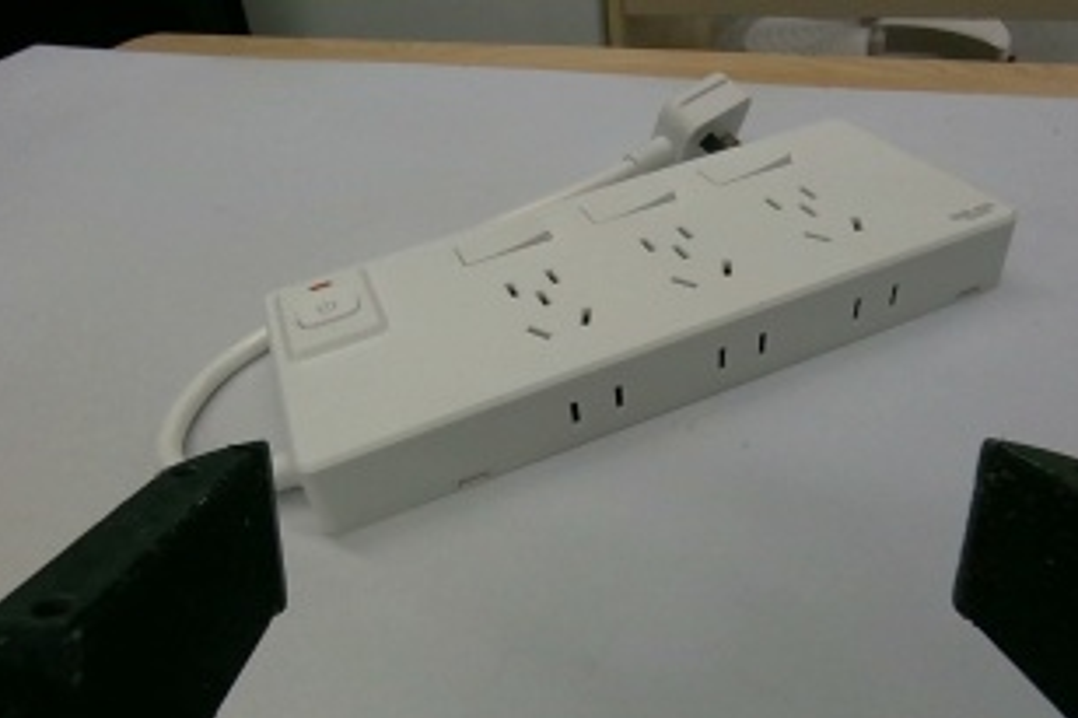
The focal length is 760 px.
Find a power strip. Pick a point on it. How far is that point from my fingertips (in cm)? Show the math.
Where the fingertips would meet: pixel (608, 464), depth: about 11.2 cm
Power strip: pixel (474, 351), depth: about 20.2 cm
Ahead = object depth - fingertip depth = 20.2 - 11.2 = 9.0 cm
Right of the fingertips: about -2.8 cm
Down from the fingertips: about -2.4 cm
Straight-line distance = sqrt(ahead^2 + right^2 + down^2) = sqrt(9.0^2 + (-2.8)^2 + (-2.4)^2) = 9.7 cm
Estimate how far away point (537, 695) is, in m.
0.156
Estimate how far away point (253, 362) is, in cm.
25.3
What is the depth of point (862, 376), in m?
0.212
